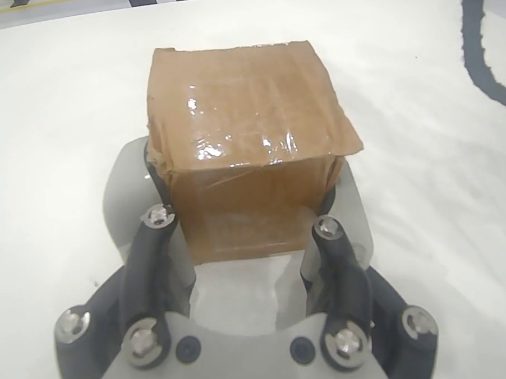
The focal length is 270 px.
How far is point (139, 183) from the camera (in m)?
0.098
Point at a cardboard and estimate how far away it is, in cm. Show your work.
Position in the image: (252, 137)
Opposite edges: (148, 158), (362, 146)
Size in the image = sqrt((362 - 148)**2 + (158 - 146)**2) = 214 px
True size ~ 7.6 cm
Distance from the camera = focal length * true size / size in the image = 270 * 7.6 / 214 = 9.6 cm
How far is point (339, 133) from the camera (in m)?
0.099
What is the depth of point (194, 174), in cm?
9.0
